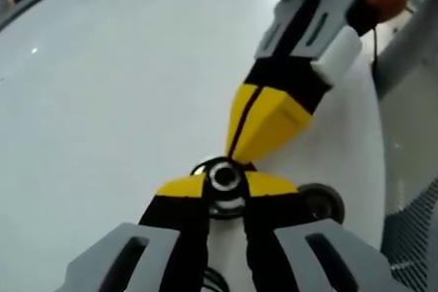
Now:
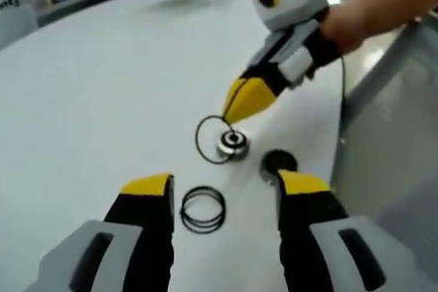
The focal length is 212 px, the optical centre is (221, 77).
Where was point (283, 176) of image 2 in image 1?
on the gripper
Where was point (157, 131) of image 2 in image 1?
[104, 166]
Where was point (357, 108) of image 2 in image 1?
[393, 81]
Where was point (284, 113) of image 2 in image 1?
hidden
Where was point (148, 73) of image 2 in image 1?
[94, 65]
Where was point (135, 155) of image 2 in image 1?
[80, 211]
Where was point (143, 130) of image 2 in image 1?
[85, 166]
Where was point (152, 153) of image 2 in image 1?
[101, 207]
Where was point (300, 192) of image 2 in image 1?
on the gripper
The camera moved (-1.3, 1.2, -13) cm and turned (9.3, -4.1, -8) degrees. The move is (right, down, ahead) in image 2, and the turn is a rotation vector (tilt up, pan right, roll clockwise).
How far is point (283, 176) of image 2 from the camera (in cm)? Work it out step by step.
Same point in image 1: it moves with the camera, so can't triangulate
Depth by eye: about 10.0 cm
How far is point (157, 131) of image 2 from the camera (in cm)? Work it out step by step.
Same point in image 1: (104, 166)
Lens distortion: too large to triangulate
Depth by eye: about 27.2 cm
